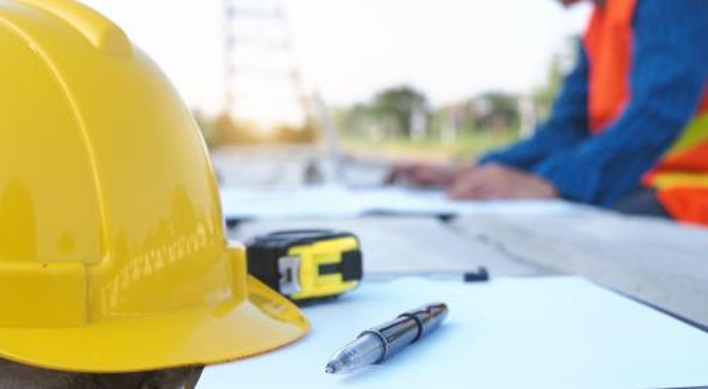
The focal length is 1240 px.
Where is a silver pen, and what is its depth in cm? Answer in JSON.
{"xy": [387, 338], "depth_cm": 76.5}
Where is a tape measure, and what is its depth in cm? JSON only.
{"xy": [306, 263], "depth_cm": 85.3}
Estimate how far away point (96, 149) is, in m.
0.771
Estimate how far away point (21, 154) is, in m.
0.758
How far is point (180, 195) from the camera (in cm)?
79.6
